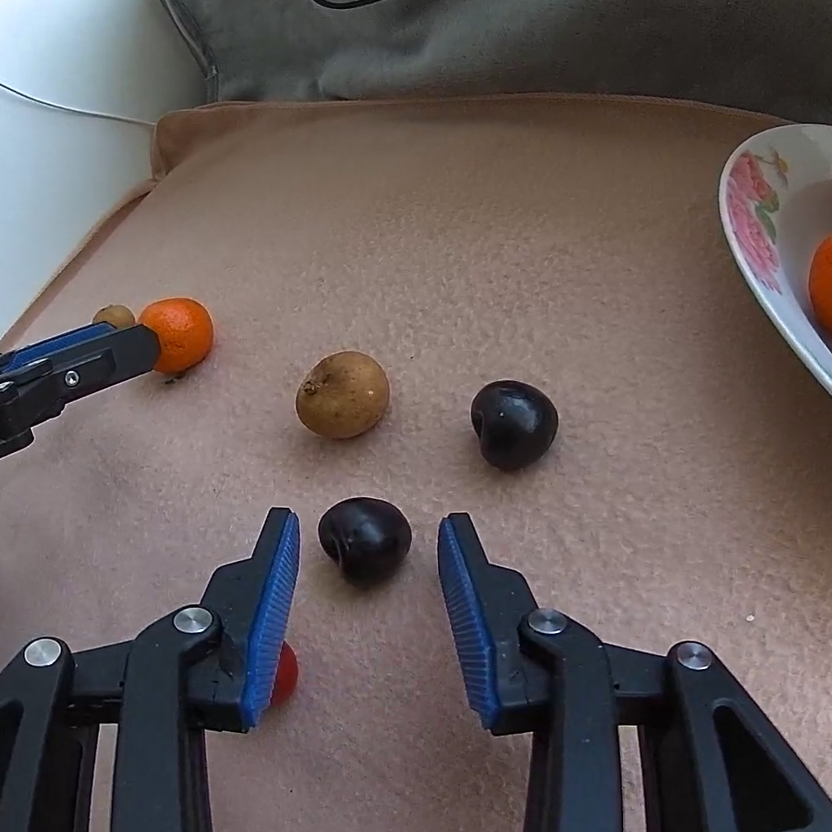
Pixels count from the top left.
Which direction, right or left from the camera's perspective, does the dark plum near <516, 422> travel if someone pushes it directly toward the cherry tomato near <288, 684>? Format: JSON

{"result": "left"}

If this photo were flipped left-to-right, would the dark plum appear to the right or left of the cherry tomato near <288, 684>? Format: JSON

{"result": "left"}

